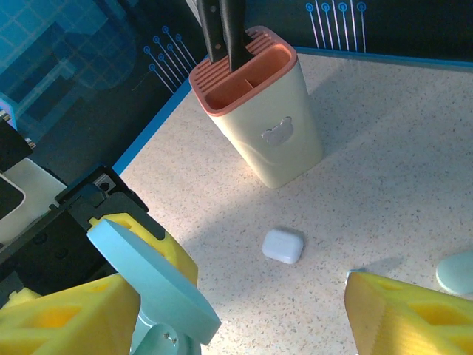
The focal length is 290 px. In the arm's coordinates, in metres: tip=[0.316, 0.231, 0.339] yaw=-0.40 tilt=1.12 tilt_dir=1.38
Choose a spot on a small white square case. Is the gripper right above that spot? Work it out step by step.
Small white square case: at (283, 245)
Spot straight below the gripper: below the picture
Error right in the picture ≈ -0.065 m
Error up in the picture ≈ 0.142 m
Picture right, in the arm's axes = (cos(yaw), sin(yaw)) = (cos(-0.40), sin(-0.40)) = (0.921, -0.389)
Picture up, in the arm's axes = (-sin(yaw), cos(yaw)) = (0.389, 0.921)
Move = error right × picture right + error up × picture up = -0.065 × (0.921, -0.389) + 0.142 × (0.389, 0.921) = (-0.005, 0.156) m
New position = tip + move = (0.316, 0.231) + (-0.005, 0.156) = (0.311, 0.387) m
Length of the move = √((-0.005)² + 0.156²) = 0.156 m
Lined up (within 0.02 m)? 0.156 ≥ 0.02, so no
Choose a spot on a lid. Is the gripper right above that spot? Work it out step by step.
Lid: at (151, 285)
Spot straight below the gripper: below the picture
Error right in the picture ≈ -0.021 m
Error up in the picture ≈ -0.001 m
Picture right, in the arm's axes = (cos(yaw), sin(yaw)) = (cos(-0.40), sin(-0.40)) = (0.921, -0.389)
Picture up, in the arm's axes = (-sin(yaw), cos(yaw)) = (0.389, 0.921)
Move = error right × picture right + error up × picture up = -0.021 × (0.921, -0.389) + (-0.001) × (0.389, 0.921) = (-0.020, 0.007) m
New position = tip + move = (0.316, 0.231) + (-0.020, 0.007) = (0.296, 0.238) m
Length of the move = √((-0.020)² + 0.007²) = 0.021 m
Lined up (within 0.02 m)? 0.021 ≥ 0.02, so no
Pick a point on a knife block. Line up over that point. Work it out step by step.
Knife block: at (259, 111)
Spot straight below the gripper: below the picture
Error right in the picture ≈ -0.037 m
Error up in the picture ≈ 0.255 m
Picture right, in the arm's axes = (cos(yaw), sin(yaw)) = (cos(-0.40), sin(-0.40)) = (0.921, -0.389)
Picture up, in the arm's axes = (-sin(yaw), cos(yaw)) = (0.389, 0.921)
Move = error right × picture right + error up × picture up = -0.037 × (0.921, -0.389) + 0.255 × (0.389, 0.921) = (0.065, 0.249) m
New position = tip + move = (0.316, 0.231) + (0.065, 0.249) = (0.381, 0.480) m
Length of the move = √(0.065² + 0.249²) = 0.257 m
Lined up before moving (within 0.02 m)? 0.257 ≥ 0.02, so no
